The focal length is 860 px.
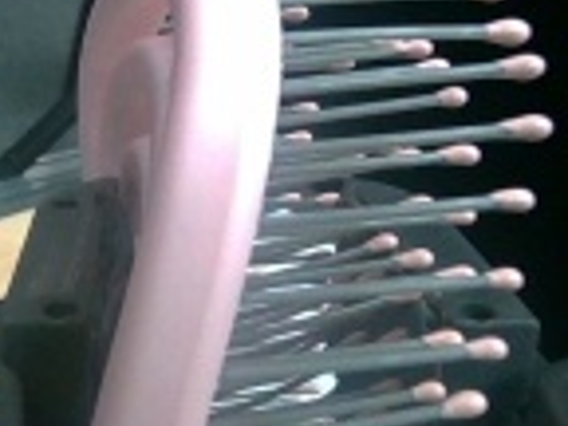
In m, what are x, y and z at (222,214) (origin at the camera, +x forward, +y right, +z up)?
(0.062, -0.005, 0.000)

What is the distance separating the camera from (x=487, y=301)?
0.288 ft

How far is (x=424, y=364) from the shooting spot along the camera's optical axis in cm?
8.3

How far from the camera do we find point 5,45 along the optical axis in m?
1.960

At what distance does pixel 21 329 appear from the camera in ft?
0.251

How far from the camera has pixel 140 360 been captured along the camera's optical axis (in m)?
0.062

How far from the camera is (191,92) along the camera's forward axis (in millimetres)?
64

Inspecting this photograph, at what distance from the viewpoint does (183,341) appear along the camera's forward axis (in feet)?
0.203

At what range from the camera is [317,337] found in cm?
9.1

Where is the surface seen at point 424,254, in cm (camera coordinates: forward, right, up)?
(9.5, 1.4, -0.4)

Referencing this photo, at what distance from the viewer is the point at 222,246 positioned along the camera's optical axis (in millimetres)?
62

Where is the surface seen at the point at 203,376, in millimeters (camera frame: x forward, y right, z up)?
(63, -6, -12)
